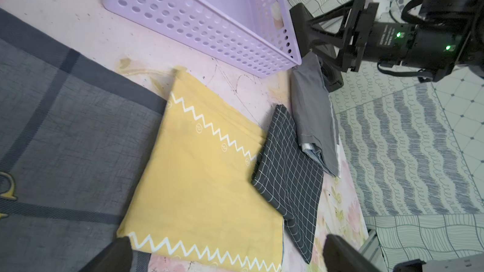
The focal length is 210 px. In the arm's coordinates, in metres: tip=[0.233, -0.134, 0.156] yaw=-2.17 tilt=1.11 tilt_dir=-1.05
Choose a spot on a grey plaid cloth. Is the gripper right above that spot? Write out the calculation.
Grey plaid cloth: pixel (33, 128)
Spot straight below the gripper: (130, 247)
Error right in the picture ≈ -0.092 m
Error up in the picture ≈ 0.076 m
Picture right, in the arm's axes = (cos(yaw), sin(yaw)) = (cos(-2.17), sin(-2.17)) = (-0.564, -0.826)
Picture up, in the arm's axes = (-sin(yaw), cos(yaw)) = (0.826, -0.564)
Move = error right × picture right + error up × picture up = -0.092 × (-0.564, -0.826) + 0.076 × (0.826, -0.564) = (0.115, 0.033) m
Goal = tip + move = (0.233, -0.134) + (0.115, 0.033) = (0.348, -0.101) m
Length of the move = √(0.115² + 0.033²) = 0.120 m
Lined up (within 0.02 m)? 0.120 ≥ 0.02, so no
